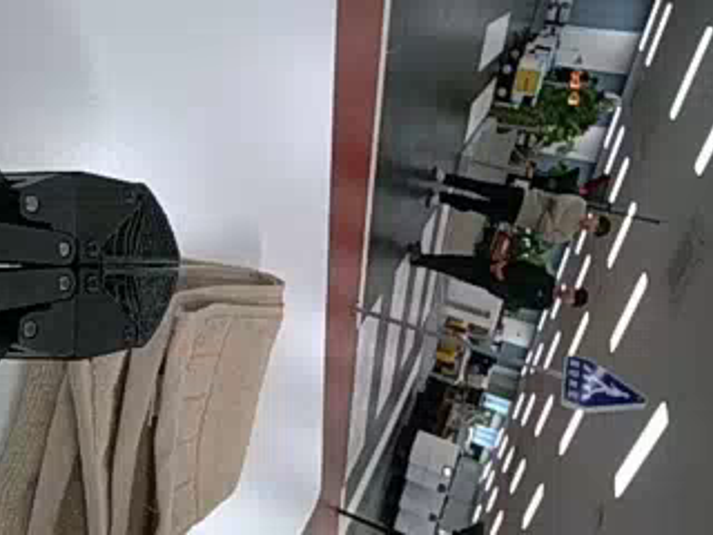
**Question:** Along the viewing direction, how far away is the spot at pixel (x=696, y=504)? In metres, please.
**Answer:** That's 3.64 m.

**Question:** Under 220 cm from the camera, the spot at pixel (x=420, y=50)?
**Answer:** Nope.

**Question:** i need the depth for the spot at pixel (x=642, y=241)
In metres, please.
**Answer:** Its depth is about 7.10 m.

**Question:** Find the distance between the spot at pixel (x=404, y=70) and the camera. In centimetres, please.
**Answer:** Somewhere near 346 cm.

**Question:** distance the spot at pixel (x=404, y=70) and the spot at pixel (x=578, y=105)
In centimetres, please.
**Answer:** Straight line: 634 cm.

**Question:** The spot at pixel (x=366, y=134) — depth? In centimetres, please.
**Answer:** I'd say 313 cm.

